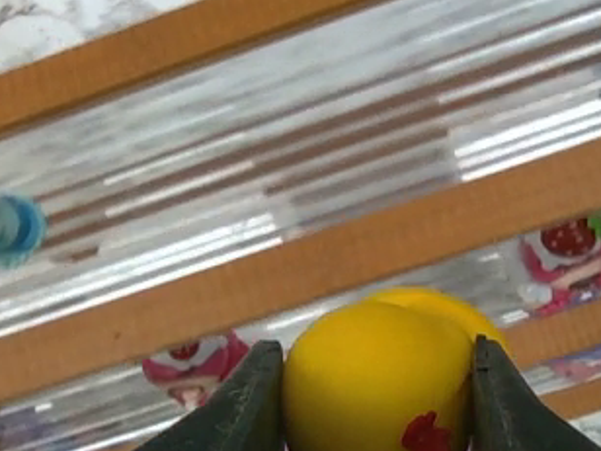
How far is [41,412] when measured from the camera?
1.337 ft

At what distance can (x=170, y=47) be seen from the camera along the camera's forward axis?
10.12 inches

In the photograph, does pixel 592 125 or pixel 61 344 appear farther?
pixel 61 344

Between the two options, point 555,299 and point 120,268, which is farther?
point 555,299

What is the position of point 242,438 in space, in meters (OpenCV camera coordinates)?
(-0.007, 0.027, 0.098)

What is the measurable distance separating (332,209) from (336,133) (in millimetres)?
27

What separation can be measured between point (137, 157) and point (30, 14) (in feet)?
1.370

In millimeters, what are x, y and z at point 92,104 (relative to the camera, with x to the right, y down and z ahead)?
(-67, -39, 265)

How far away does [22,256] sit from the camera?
26.1 cm

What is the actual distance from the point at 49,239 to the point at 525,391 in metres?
0.198

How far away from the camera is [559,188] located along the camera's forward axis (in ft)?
0.708

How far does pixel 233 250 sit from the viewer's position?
9.77 inches

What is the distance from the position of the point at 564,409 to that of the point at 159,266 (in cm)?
30.5

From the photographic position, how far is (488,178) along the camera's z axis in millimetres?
222

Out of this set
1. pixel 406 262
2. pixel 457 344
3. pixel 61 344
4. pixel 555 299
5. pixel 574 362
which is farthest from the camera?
pixel 574 362

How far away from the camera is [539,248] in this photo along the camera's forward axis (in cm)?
29.2

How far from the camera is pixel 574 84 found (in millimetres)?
236
